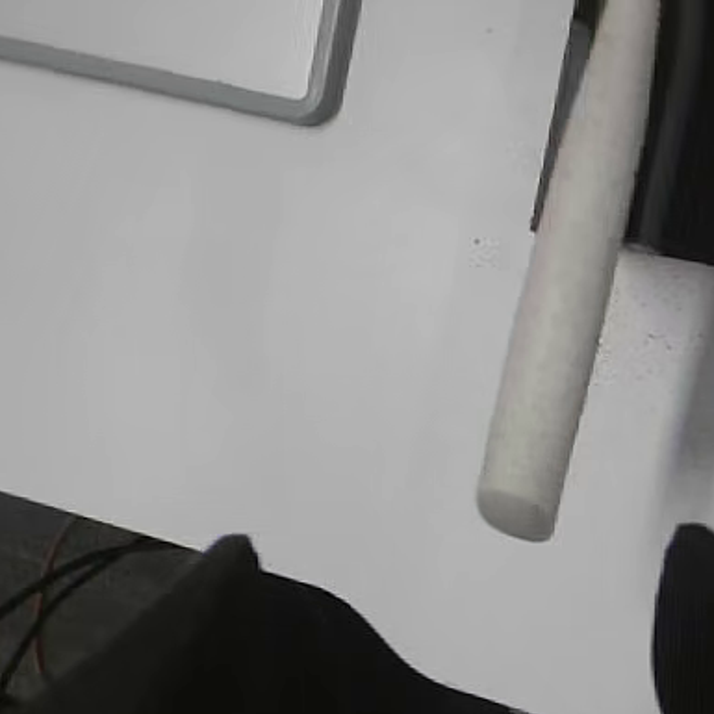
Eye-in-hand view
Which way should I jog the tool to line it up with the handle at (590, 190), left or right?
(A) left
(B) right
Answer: B
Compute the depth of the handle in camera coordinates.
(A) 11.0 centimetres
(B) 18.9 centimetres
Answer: B
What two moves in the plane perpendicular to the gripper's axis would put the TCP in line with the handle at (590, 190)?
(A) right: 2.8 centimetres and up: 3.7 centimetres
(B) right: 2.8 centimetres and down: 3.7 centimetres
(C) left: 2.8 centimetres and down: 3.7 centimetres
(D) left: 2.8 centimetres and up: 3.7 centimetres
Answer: A
